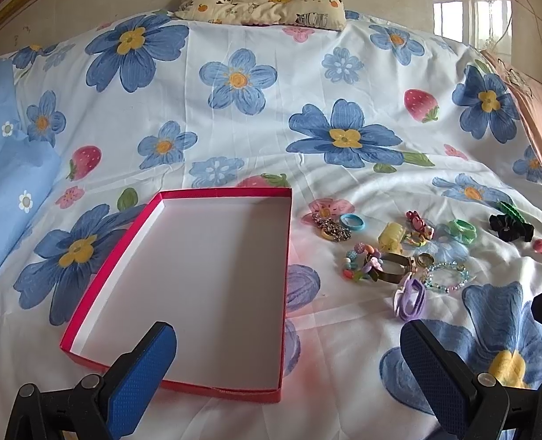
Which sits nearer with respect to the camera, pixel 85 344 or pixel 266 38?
pixel 85 344

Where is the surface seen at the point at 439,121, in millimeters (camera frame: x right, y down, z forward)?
(479, -301, 645)

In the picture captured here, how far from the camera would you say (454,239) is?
1.046 feet

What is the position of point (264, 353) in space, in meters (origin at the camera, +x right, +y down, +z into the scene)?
(-0.007, 0.112, 0.208)

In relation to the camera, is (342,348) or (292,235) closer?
(342,348)

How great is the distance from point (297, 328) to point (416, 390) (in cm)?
11.8

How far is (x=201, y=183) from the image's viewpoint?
515mm

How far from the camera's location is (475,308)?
8.07 inches

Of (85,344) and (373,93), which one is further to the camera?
(373,93)

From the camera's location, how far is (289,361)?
0.20m

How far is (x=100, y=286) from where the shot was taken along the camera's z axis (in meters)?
0.26

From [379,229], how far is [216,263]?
22.2 cm

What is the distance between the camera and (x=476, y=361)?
160mm

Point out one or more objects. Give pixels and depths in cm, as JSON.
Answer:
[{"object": "red box", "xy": [78, 322], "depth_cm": 20.9}, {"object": "flowered bedsheet", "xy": [240, 129], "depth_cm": 61.8}]

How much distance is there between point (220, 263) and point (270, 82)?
485mm

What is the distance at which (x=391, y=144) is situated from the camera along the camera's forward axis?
599 mm

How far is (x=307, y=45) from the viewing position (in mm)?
582

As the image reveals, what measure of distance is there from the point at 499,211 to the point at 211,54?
0.68 m
